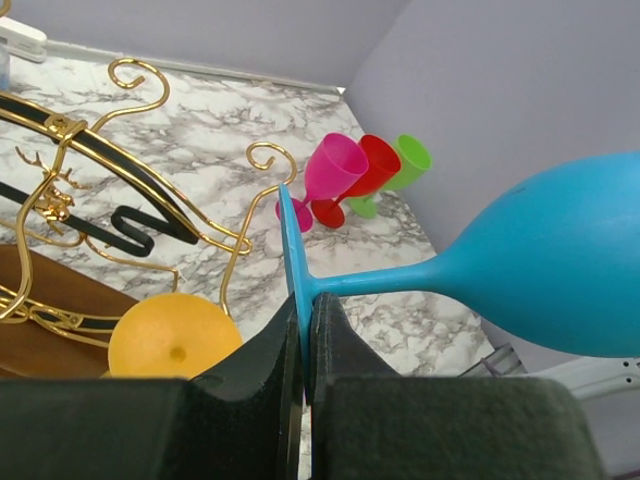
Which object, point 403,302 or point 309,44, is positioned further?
point 309,44

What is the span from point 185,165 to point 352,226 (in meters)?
0.324

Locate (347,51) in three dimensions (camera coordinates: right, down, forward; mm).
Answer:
(66, -444, 1009)

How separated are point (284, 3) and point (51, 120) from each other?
67.8 cm

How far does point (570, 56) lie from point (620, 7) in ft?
0.301

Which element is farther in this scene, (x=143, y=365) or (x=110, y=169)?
(x=110, y=169)

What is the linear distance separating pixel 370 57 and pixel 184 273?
2.460ft

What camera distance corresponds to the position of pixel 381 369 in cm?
8.0

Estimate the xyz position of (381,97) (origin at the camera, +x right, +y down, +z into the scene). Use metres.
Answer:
(0.151, -0.349, 1.048)

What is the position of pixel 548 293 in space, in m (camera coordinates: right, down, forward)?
(0.075, 0.018, 0.137)

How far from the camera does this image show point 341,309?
0.407 feet

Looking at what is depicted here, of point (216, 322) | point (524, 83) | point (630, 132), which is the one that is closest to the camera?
point (216, 322)

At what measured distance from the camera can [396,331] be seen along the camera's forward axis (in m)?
0.742

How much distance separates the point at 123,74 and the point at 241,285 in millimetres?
416

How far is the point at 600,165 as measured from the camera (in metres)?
0.143

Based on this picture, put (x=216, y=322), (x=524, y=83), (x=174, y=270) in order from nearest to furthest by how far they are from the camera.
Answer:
(x=216, y=322) < (x=174, y=270) < (x=524, y=83)

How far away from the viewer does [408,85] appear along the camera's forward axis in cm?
98.5

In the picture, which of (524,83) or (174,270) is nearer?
(174,270)

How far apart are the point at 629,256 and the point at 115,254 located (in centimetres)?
54.9

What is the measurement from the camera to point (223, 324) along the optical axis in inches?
10.40

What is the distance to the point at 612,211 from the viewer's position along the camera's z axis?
0.130 m

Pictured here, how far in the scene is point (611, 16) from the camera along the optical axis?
681mm

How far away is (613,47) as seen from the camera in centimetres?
68.3
